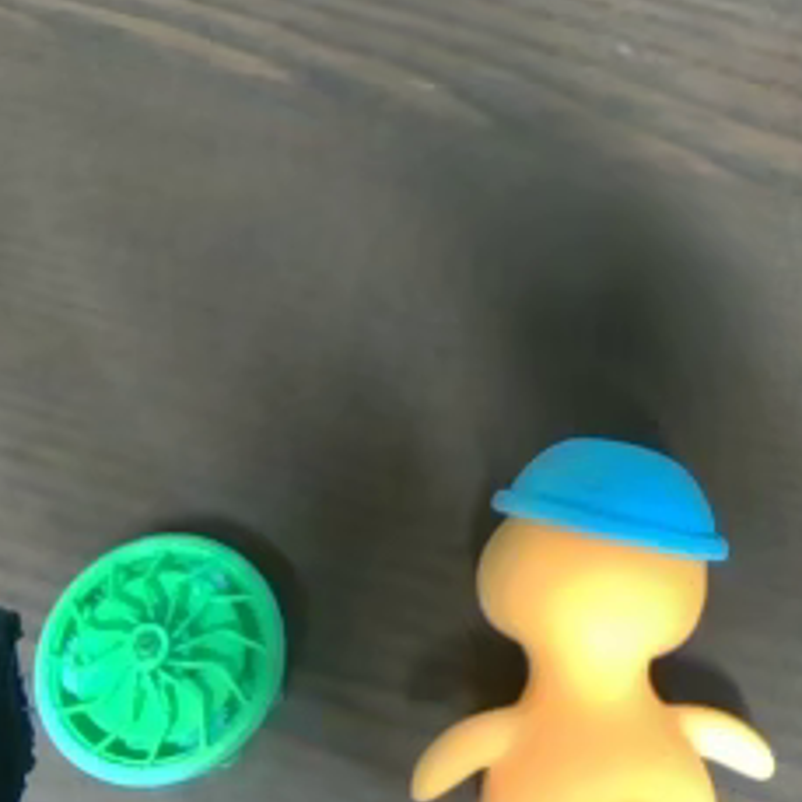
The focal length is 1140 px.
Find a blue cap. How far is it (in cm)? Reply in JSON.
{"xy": [597, 488], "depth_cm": 25.0}
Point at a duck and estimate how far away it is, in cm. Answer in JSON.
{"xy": [590, 754], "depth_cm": 22.8}
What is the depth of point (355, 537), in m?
0.284
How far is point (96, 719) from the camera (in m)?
0.237
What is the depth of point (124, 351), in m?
0.298
